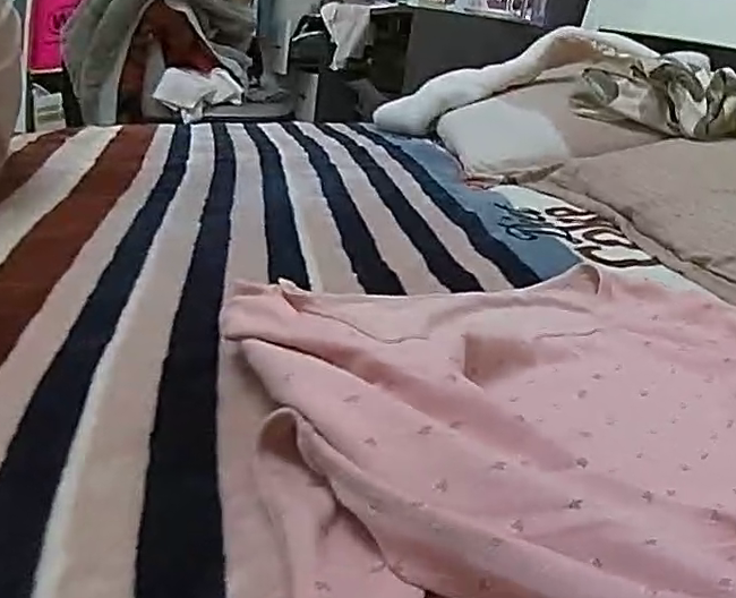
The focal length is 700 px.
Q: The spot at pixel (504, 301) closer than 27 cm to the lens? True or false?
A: False.
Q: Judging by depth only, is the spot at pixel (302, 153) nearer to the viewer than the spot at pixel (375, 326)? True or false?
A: False.
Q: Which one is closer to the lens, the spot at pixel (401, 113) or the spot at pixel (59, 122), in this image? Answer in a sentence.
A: That's the spot at pixel (401, 113).
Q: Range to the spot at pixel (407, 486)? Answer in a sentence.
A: It's 25.0 cm away.
